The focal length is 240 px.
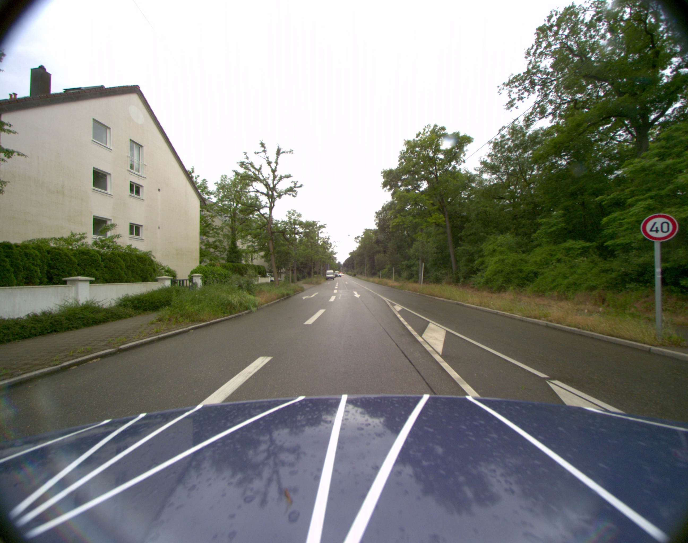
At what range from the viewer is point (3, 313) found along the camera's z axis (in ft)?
20.0

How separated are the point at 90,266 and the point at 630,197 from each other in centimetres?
2189

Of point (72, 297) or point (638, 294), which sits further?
point (638, 294)

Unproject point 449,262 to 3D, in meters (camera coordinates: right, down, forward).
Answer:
(12.82, -1.42, 29.68)

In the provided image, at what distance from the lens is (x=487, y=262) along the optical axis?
20740 mm

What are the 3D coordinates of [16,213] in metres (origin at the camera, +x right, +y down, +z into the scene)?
(-14.06, -2.60, 10.33)

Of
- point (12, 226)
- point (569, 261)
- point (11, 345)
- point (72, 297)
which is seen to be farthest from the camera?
point (569, 261)

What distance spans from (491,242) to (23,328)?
83.3ft

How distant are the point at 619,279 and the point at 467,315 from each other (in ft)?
26.2

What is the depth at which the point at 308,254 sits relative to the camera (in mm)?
40201

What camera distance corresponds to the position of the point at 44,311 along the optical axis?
275 inches

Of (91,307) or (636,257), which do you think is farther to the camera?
(636,257)

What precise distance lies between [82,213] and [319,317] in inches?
556

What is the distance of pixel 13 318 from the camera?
6299 mm

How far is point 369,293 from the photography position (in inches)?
738

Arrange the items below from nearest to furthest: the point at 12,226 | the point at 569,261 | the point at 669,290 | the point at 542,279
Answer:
the point at 669,290, the point at 12,226, the point at 569,261, the point at 542,279

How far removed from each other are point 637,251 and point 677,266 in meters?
2.63

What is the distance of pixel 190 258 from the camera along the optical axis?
20214 millimetres

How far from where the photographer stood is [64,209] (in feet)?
39.1

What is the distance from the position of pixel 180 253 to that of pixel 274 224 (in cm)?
797

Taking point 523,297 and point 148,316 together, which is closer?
point 148,316

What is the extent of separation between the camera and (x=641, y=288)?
34.1 ft

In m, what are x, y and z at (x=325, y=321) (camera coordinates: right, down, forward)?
(-0.69, 1.65, 8.39)
